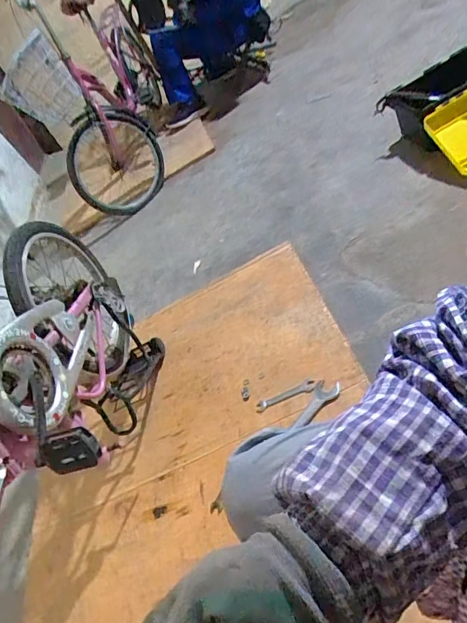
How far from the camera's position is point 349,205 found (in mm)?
1516

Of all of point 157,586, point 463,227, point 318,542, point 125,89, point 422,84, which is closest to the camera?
point 318,542

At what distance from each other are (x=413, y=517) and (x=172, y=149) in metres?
2.555

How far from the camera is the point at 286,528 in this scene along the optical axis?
278 millimetres

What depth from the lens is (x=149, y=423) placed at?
1249mm

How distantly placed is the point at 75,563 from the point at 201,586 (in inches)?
39.79

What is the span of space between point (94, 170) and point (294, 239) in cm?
153.6

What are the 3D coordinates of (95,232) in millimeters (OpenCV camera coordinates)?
(-689, -396, 2229)

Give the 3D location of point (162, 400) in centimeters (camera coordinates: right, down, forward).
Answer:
(-20.3, 25.2, 127.1)

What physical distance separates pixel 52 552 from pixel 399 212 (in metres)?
1.364

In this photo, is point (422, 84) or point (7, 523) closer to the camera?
point (7, 523)

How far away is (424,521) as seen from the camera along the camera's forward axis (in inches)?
10.62

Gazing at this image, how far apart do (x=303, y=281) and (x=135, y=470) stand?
70.6 cm

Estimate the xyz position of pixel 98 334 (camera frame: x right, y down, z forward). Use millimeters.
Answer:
(-357, 60, 1182)

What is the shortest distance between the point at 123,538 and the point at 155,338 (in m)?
0.571

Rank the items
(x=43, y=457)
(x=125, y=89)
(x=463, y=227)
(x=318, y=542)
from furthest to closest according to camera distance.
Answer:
(x=125, y=89) > (x=463, y=227) > (x=43, y=457) > (x=318, y=542)

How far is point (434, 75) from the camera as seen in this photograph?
1.573m

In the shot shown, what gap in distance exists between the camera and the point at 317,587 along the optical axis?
25.6 centimetres

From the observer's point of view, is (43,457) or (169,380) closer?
(43,457)

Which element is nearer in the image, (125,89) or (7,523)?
(7,523)

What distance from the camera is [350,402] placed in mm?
1019

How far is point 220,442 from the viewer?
1.102 meters

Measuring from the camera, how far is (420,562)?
267 mm
